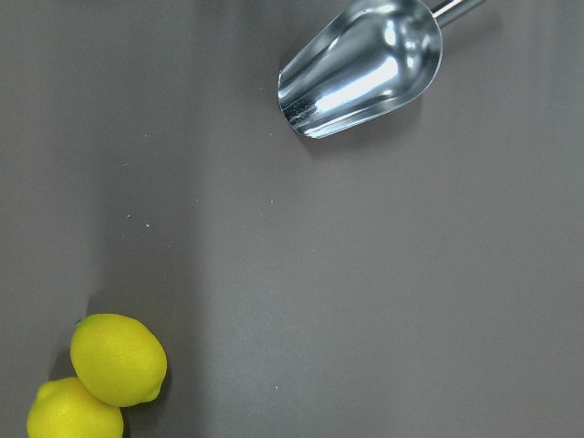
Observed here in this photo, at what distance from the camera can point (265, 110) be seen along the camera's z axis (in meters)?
0.393

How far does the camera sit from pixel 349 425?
0.415 m

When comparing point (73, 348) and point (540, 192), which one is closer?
point (73, 348)

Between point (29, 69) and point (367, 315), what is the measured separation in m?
0.386

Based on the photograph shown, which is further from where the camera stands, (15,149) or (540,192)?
(540,192)

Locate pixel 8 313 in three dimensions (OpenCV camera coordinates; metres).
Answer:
(-0.264, 0.089, 0.390)

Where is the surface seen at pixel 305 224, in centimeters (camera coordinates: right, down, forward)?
(1.2, 0.7, 40.2)

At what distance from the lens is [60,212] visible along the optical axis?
0.388 meters

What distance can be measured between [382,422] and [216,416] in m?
0.163

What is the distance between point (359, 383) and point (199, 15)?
1.246ft

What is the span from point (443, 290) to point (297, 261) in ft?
0.480

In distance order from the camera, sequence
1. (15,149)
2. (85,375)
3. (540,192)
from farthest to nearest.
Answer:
(540,192) > (15,149) > (85,375)

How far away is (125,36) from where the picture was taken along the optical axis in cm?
38.3

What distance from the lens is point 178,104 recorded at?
0.389 metres

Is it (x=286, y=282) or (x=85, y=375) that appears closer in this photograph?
(x=85, y=375)

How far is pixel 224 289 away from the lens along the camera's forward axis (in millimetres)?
401

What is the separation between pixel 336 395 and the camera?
41.3 centimetres

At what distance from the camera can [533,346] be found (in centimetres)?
42.1

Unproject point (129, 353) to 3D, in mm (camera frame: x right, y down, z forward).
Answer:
(-135, 112, 346)

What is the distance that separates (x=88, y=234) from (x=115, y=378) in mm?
132

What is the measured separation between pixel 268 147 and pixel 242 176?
0.037 meters

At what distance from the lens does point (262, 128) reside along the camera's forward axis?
15.52 inches

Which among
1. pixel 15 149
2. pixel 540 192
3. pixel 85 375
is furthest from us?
pixel 540 192
